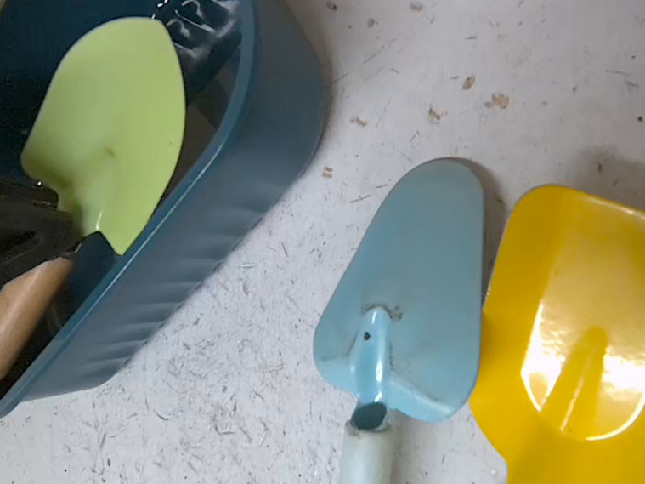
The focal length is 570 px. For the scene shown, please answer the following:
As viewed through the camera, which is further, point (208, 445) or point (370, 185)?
point (208, 445)

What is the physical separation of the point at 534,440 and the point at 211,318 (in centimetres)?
15.9

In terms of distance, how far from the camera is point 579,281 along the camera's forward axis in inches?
6.71

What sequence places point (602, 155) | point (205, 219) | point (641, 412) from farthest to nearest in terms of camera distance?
point (205, 219) > point (602, 155) > point (641, 412)

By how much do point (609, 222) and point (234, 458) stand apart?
0.609 feet

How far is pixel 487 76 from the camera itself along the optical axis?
8.45 inches

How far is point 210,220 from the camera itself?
0.23 m

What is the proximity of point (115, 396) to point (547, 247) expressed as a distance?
243 millimetres

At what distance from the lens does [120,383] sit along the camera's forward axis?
31.3cm

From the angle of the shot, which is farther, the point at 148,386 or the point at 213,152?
the point at 148,386

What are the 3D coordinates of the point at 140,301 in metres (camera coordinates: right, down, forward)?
(-0.077, 0.024, 0.243)

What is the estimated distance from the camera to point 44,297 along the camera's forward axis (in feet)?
0.90

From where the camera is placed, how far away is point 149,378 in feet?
0.98

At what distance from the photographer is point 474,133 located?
0.705ft

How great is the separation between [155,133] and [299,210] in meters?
0.08

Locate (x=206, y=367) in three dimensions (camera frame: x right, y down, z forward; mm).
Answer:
(-57, 58, 278)

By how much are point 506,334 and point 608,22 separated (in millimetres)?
103

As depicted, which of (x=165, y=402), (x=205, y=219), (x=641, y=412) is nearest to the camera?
(x=641, y=412)

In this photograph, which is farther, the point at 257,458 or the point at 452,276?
the point at 257,458

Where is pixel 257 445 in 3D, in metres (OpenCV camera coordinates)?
(-0.029, 0.087, 0.255)

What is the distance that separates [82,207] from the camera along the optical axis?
0.971 ft

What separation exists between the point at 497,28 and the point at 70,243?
210mm

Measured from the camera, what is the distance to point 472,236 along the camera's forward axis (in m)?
0.20
